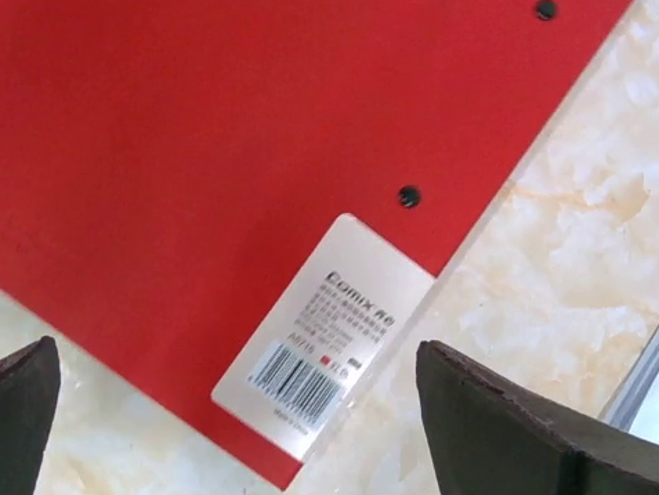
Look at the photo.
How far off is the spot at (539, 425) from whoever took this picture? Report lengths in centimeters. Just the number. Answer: 9.6
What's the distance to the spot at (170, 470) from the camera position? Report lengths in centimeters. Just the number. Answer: 21.7
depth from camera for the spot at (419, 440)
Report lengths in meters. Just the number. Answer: 0.240
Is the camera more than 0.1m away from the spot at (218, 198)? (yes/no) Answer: yes
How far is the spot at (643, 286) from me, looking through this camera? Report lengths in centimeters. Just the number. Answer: 26.3
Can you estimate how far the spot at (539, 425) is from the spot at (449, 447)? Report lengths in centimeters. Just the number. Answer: 3.6
